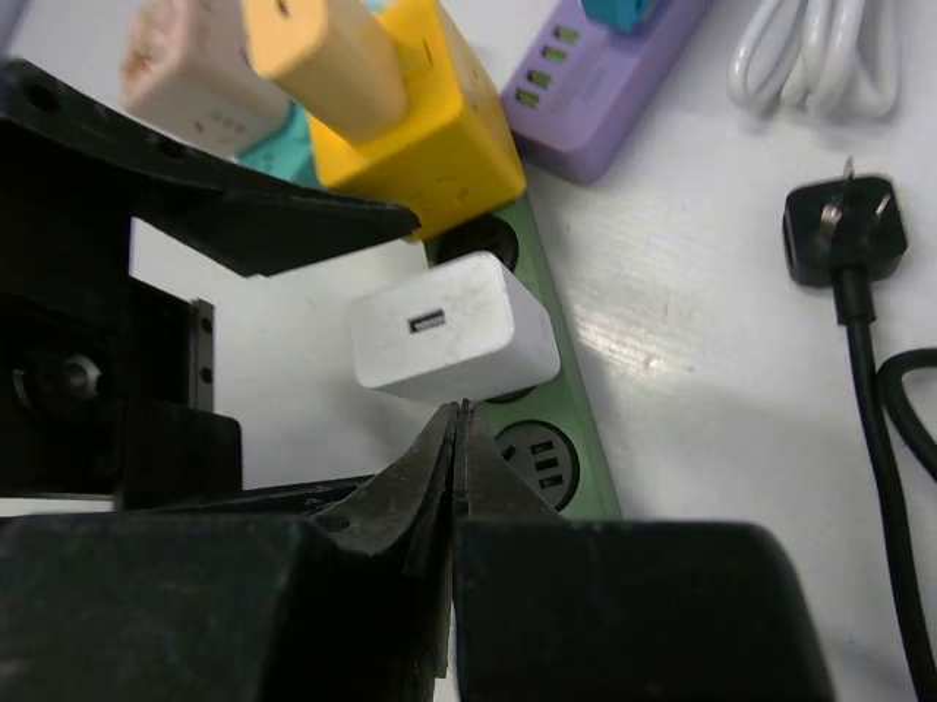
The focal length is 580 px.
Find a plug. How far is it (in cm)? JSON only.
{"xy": [844, 227], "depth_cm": 19.4}
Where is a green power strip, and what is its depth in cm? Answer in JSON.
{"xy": [524, 424], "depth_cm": 21.6}
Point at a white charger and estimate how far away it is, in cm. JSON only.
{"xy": [460, 332], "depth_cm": 17.1}
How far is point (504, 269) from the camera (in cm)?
17.1
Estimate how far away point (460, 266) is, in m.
0.175
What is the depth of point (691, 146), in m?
0.243
